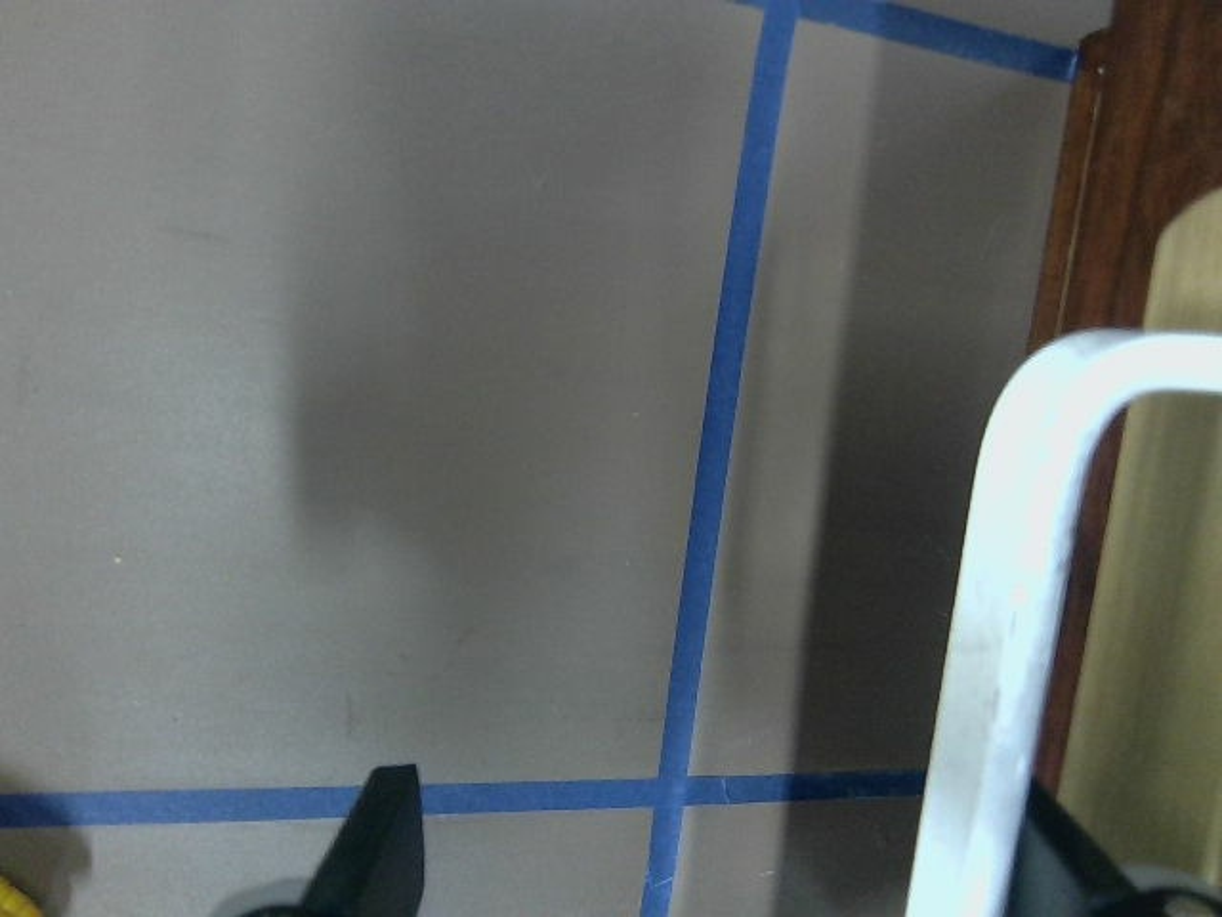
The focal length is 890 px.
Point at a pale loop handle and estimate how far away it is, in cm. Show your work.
Pixel: (1022, 574)
Opposite edges: (915, 857), (1136, 333)
Size in pixels = sqrt((1136 - 915)^2 + (857 - 333)^2) = 569 px
True size: about 9.3 cm
Depth = focal length * true size / size in pixels = 890 * 9.3 / 569 = 14.5 cm
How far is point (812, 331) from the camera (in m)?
0.268
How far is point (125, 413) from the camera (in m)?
0.225
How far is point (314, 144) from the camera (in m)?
0.224
